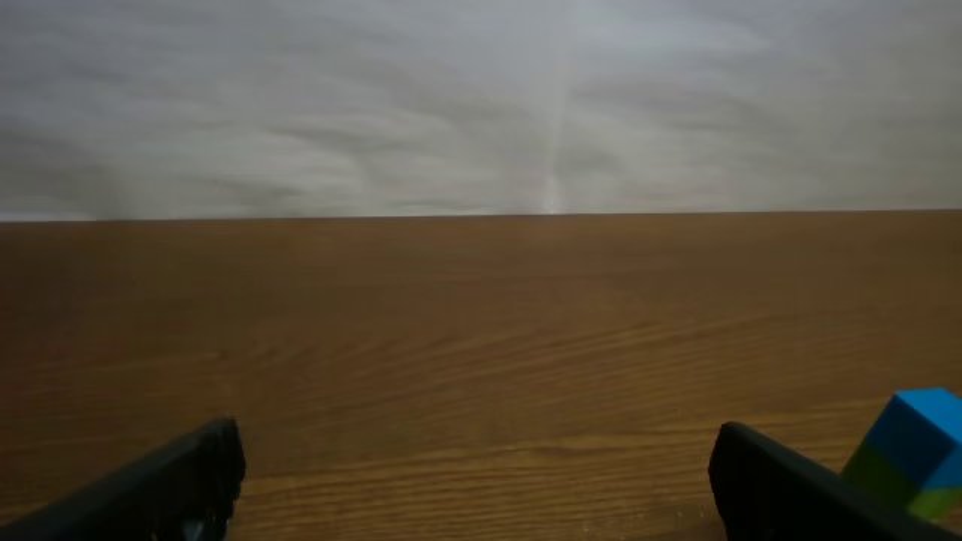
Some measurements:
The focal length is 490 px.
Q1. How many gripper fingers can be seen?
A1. Two gripper fingers

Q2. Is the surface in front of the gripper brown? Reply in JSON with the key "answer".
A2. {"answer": "yes"}

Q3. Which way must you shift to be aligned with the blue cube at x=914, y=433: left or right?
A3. right

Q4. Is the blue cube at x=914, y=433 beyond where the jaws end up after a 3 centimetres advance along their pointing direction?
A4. Yes

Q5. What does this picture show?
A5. A brown wooden surface with a pale wrinkled sheet behind it, two dark gripper fingers at the bottom, and a blue and green block at the lower right.

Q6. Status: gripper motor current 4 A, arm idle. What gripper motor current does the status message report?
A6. The status message reports a gripper motor current of 4 A.

